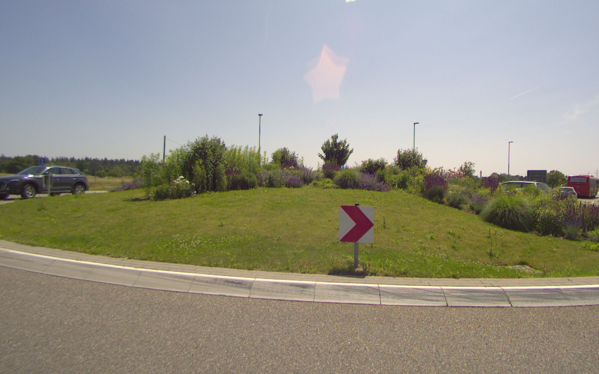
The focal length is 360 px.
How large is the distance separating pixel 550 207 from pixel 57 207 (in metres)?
12.8

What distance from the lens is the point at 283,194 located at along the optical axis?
1049 centimetres

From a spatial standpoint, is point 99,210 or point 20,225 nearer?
point 20,225

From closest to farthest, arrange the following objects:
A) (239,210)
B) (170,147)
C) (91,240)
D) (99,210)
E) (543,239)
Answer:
(91,240), (543,239), (239,210), (99,210), (170,147)

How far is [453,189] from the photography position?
1067 centimetres

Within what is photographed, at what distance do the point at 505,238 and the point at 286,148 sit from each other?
14.7 meters

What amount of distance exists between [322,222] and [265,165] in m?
9.17

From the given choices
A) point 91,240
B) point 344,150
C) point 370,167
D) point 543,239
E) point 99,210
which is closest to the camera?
point 91,240

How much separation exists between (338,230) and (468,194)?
6.79 meters

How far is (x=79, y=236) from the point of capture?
6596 millimetres

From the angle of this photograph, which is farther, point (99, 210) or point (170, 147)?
point (170, 147)

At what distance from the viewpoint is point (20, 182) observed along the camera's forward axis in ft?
59.2

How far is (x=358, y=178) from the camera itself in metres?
13.1

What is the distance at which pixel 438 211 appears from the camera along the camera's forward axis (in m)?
9.29

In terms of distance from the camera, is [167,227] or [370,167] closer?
[167,227]

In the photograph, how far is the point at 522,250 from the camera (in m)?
7.04

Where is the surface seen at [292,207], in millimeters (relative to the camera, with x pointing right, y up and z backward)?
(-163, -500, -9093)

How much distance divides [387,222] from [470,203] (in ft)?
12.1

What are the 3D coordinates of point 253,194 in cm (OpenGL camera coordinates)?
(-135, -21, -1071)

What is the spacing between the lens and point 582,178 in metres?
46.5

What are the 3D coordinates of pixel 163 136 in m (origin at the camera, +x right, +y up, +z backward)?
(-16.83, 6.10, -45.57)

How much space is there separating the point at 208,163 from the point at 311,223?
601 cm

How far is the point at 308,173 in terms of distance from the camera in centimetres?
1438
